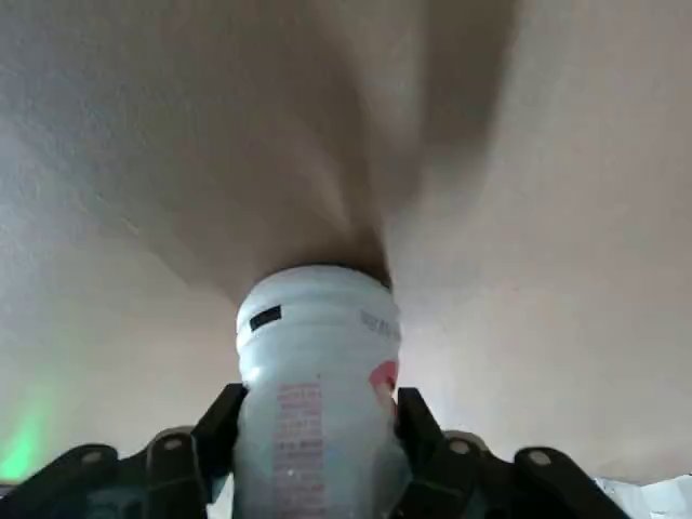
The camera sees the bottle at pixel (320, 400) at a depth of 11.5 cm.
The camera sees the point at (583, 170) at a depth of 11.7 cm.
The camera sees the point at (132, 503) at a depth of 9.5 cm.
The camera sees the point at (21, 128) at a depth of 9.7 cm.
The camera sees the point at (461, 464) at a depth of 9.6 cm.
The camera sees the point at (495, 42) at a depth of 8.6 cm.
